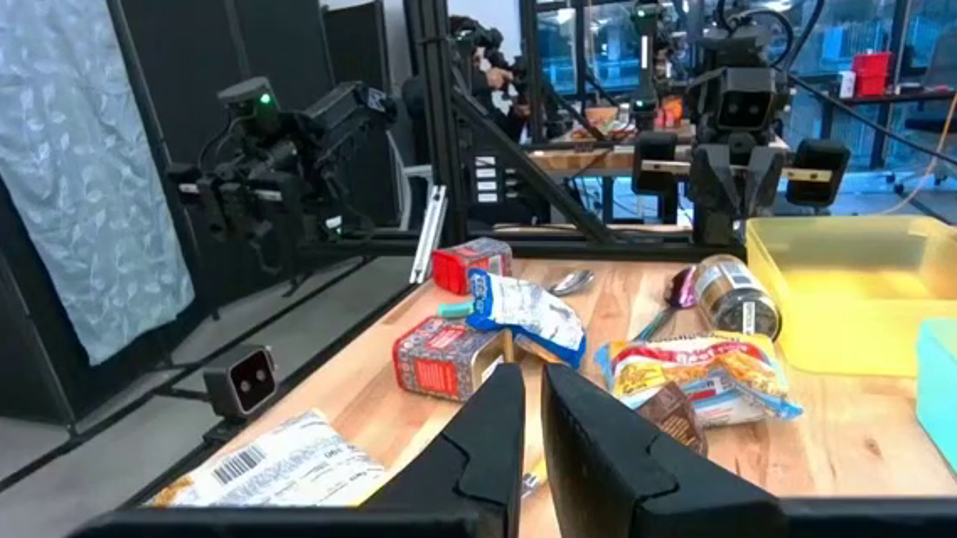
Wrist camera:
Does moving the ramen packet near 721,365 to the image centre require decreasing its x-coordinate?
yes
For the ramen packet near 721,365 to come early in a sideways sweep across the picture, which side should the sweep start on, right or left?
right
